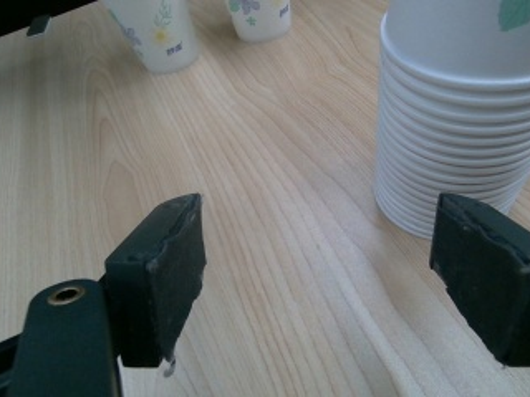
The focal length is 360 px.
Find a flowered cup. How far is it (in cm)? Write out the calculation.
Pixel: (262, 19)
Edges: (232, 20), (290, 20)
Span in pixels = 290 − 232 = 58 px
Actual span ≈ 5.2 cm
Depth = focal length × actual span / span in pixels = 360 × 5.2 / 58 = 32.3 cm
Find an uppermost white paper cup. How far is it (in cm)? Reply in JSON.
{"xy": [476, 38], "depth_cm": 10.4}
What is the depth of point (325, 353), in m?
0.161
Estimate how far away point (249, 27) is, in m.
0.320
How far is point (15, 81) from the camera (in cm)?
36.6
